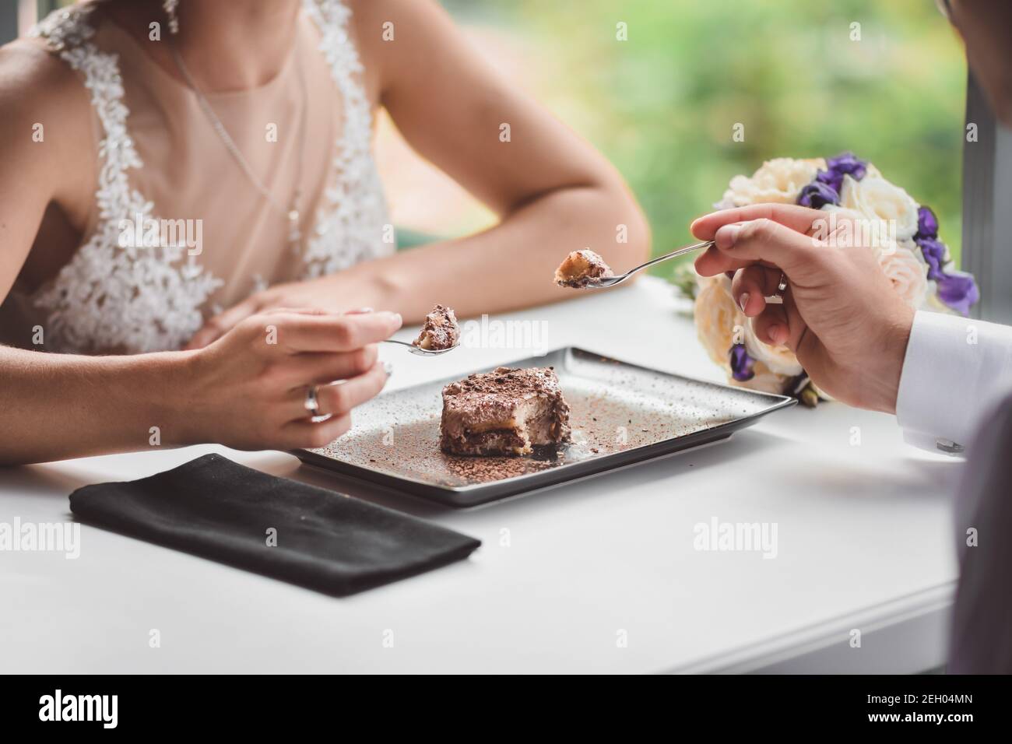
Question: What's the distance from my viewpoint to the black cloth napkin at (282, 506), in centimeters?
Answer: Close to 95.2 centimeters.

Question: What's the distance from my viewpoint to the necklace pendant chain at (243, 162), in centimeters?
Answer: Close to 135.9 centimeters.

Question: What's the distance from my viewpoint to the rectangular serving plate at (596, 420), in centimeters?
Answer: Close to 109.9 centimeters.

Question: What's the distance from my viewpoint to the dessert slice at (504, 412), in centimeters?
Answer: Close to 102.7 centimeters.

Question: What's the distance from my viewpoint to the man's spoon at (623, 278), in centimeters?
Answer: Close to 106.5 centimeters.

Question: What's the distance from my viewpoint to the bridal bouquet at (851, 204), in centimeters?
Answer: Close to 114.0 centimeters.

